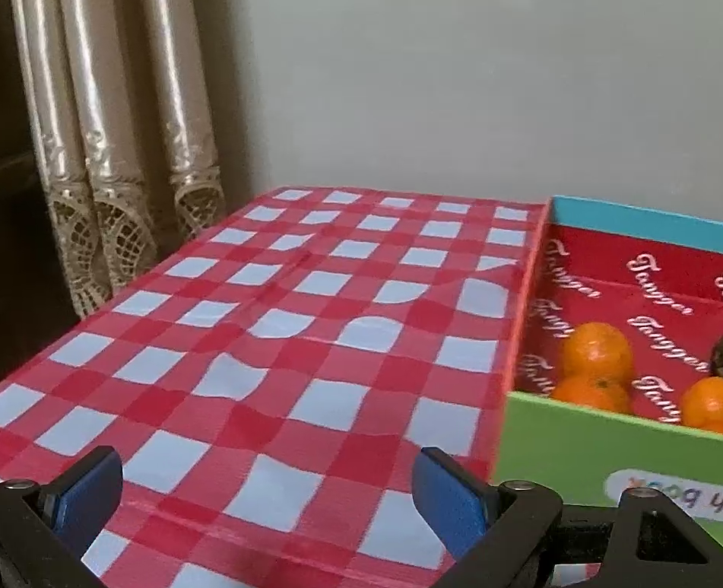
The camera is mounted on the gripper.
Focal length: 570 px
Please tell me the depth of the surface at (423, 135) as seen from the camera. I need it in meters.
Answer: 0.602 m
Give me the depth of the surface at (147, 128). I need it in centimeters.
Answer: 58.5 cm
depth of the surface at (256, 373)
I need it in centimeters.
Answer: 29.3 cm
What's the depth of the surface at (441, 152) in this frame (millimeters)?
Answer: 604 mm
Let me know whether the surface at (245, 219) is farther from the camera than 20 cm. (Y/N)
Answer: Y
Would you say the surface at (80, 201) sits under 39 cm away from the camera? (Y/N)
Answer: N
